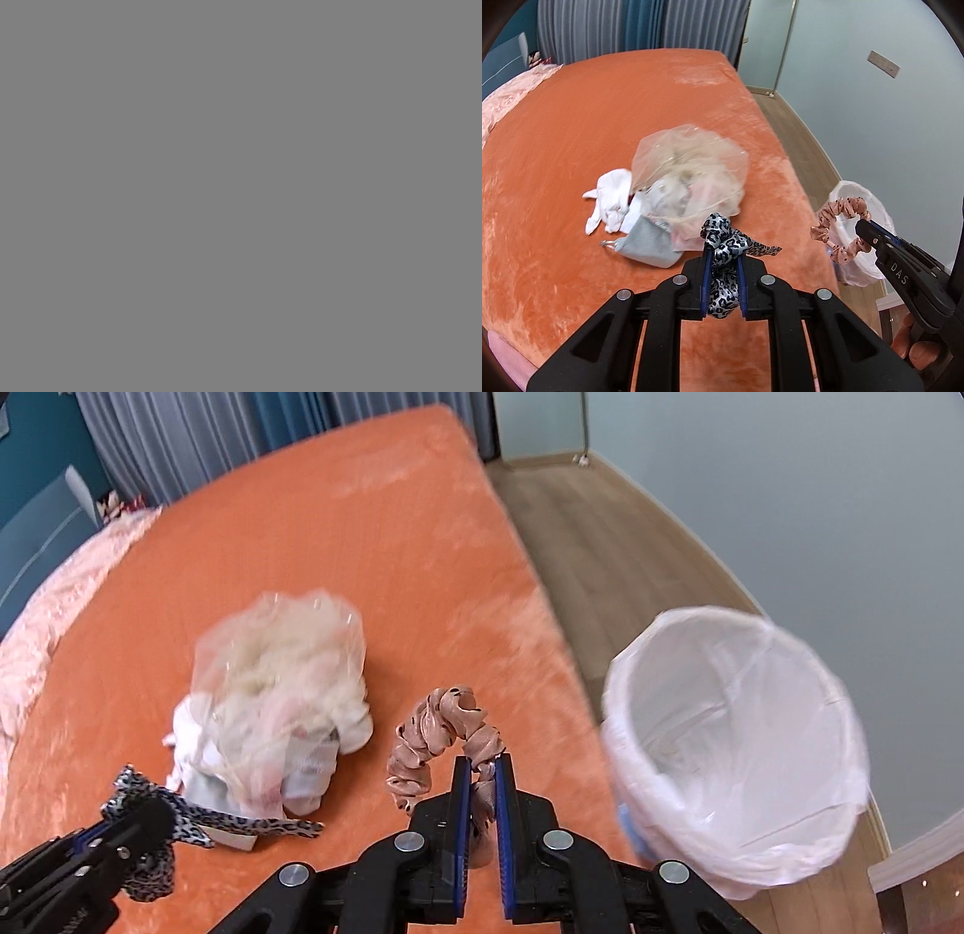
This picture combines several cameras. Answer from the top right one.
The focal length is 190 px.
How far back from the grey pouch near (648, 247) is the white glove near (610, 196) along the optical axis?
Looks like 4.3 centimeters.
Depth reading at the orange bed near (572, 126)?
About 38.3 centimeters from the camera.
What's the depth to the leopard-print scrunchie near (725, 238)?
The camera is 11.0 centimeters from the leopard-print scrunchie near (725, 238).
